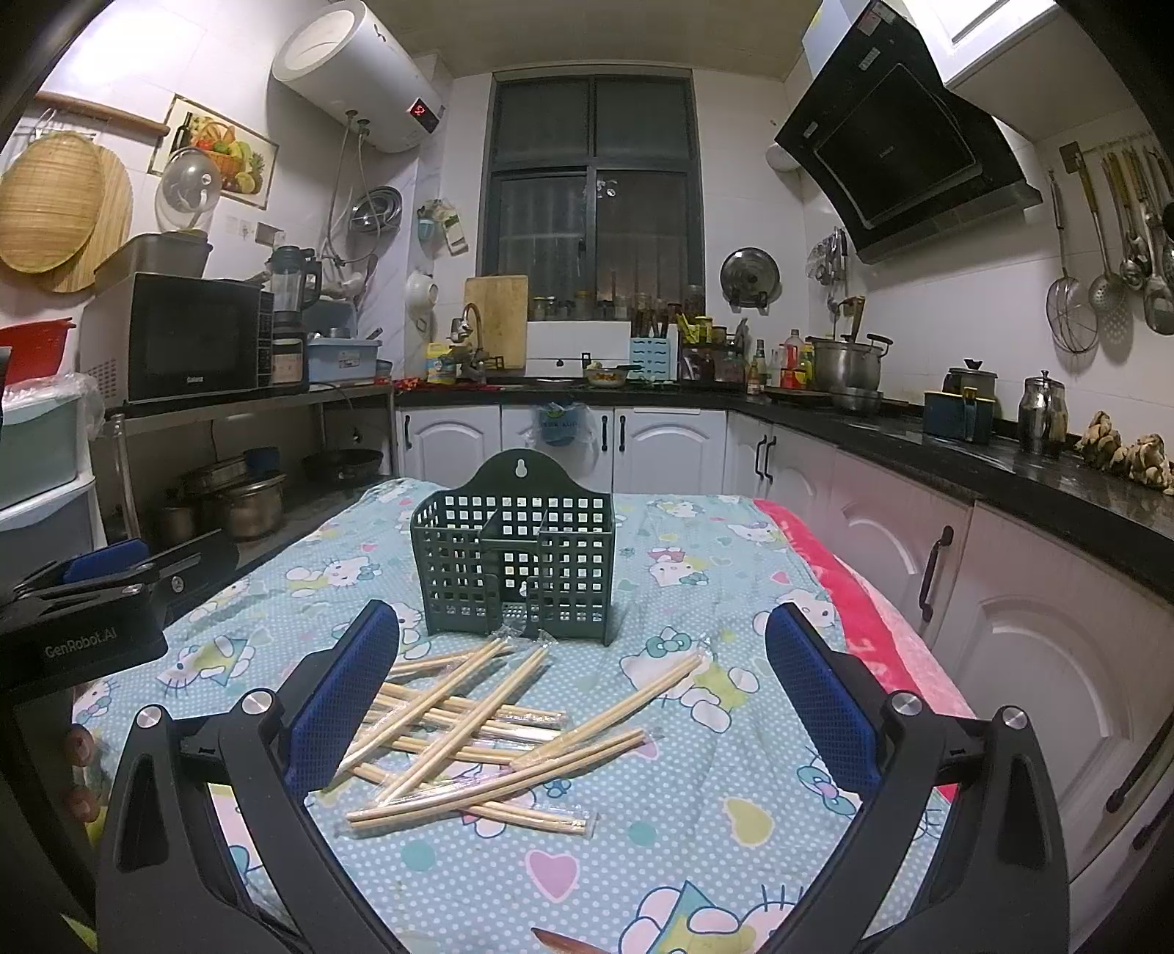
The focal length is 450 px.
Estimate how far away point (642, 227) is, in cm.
204.3
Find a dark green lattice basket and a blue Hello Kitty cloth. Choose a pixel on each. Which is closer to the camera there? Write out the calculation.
Dark green lattice basket: at (515, 548), depth ≈ 37.4 cm
Blue Hello Kitty cloth: at (723, 816), depth ≈ 19.7 cm
Compare the depths: 19.7 < 37.4
Closer to the camera: blue Hello Kitty cloth
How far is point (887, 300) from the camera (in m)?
1.249
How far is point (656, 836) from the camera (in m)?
0.188
